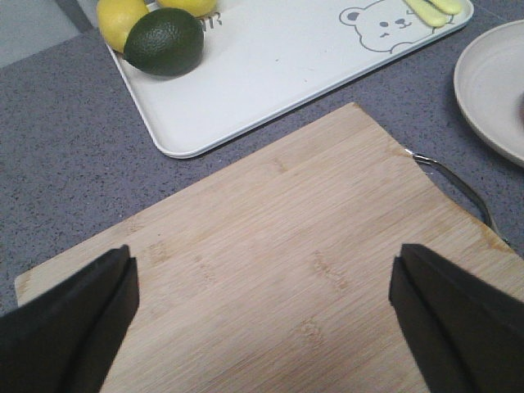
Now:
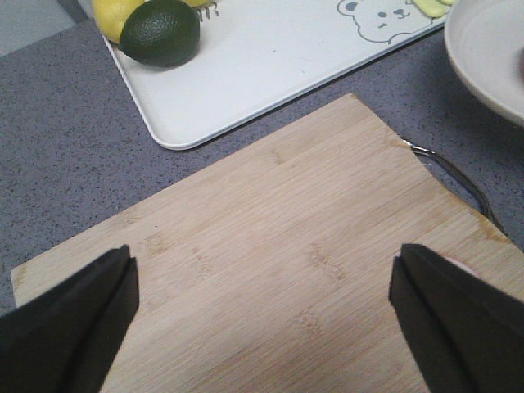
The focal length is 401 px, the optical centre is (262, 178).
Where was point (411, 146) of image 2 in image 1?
[413, 155]
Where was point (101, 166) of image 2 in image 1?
[105, 174]
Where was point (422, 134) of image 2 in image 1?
[424, 143]
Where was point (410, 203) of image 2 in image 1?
[412, 212]
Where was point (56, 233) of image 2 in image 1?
[59, 241]
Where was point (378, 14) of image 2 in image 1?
[380, 24]
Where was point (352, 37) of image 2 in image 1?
[354, 46]
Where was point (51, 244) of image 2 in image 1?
[55, 252]
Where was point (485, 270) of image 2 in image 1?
[487, 280]
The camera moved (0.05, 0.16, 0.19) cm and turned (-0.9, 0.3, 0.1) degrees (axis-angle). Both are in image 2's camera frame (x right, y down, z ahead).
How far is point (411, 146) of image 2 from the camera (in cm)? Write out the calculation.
In image 1: (413, 155)
Lens distortion: small
With the camera's turn undone = (413, 155) rotated by (0.9, -0.3, -0.1) degrees = (411, 148)
Disparity in y = 148 − 146 = 2 px, too small to triangulate
Depth by eye ≈ 34.6 cm
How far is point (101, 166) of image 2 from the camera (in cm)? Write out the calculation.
In image 1: (105, 174)
Lens distortion: small
With the camera's turn undone = (105, 174) rotated by (0.9, -0.3, -0.1) degrees = (103, 168)
Disparity in x = 103 − 101 = 2 px, too small to triangulate
Depth by eye ≈ 38.8 cm
